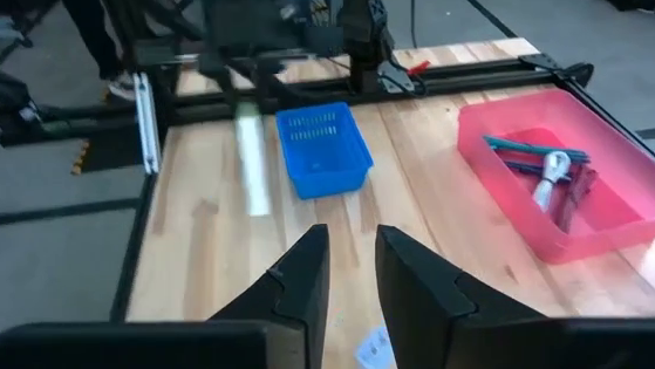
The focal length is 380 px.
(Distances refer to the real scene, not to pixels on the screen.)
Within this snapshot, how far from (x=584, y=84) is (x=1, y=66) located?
10.916ft

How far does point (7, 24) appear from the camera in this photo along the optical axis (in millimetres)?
2870

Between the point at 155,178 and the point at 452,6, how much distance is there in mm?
3069

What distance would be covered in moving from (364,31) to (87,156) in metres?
1.803

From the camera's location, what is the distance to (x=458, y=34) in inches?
105.21

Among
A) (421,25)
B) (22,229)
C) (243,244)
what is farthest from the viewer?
(421,25)

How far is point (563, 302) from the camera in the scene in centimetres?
42.4

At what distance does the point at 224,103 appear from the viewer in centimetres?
68.6

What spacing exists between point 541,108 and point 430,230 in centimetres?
30.0

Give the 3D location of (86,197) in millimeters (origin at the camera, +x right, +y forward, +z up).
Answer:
(-1087, 1690, -58)

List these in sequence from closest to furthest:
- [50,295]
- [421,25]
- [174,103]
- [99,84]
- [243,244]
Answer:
1. [243,244]
2. [174,103]
3. [50,295]
4. [99,84]
5. [421,25]

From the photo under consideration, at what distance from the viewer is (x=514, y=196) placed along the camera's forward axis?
0.477 meters

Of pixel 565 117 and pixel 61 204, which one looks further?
pixel 61 204

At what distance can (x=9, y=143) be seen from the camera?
636 millimetres

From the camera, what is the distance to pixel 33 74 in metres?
2.448

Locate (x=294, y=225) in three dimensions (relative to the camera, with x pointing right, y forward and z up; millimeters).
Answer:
(-44, 510, -54)

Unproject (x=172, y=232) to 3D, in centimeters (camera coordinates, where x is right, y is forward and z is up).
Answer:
(-20.7, 50.7, -6.4)

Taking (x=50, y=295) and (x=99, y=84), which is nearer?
(x=50, y=295)

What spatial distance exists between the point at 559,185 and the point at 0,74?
2.790 ft

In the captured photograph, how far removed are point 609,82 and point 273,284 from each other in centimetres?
276.8

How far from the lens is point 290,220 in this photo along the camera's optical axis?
51.6 cm

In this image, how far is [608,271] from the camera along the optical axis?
0.450m

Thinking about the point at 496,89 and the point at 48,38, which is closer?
the point at 496,89
